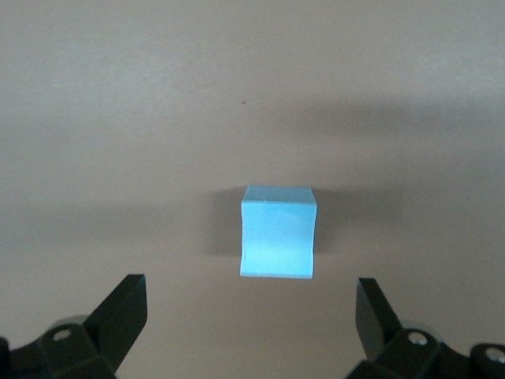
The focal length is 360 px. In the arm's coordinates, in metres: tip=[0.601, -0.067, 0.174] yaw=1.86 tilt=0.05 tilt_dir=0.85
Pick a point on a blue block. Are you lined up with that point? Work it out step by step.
Blue block: pixel (278, 213)
Where the gripper would land: (256, 223)
Offset right in the picture ≈ 0.017 m
Offset up in the picture ≈ 0.008 m
Picture right, in the arm's axes = (cos(yaw), sin(yaw)) = (cos(1.86), sin(1.86)) = (-0.285, 0.958)
Picture up, in the arm's axes = (-sin(yaw), cos(yaw)) = (-0.958, -0.285)
Move = offset right × picture right + offset up × picture up = 0.017 × (-0.285, 0.958) + 0.008 × (-0.958, -0.285) = (-0.013, 0.014) m
Target = tip + move = (0.601, -0.067) + (-0.013, 0.014) = (0.588, -0.053) m
Length of the move = √((-0.013)² + 0.014²) = 0.019 m
Lined up (within 0.02 m)? 0.019 < 0.02, so yes
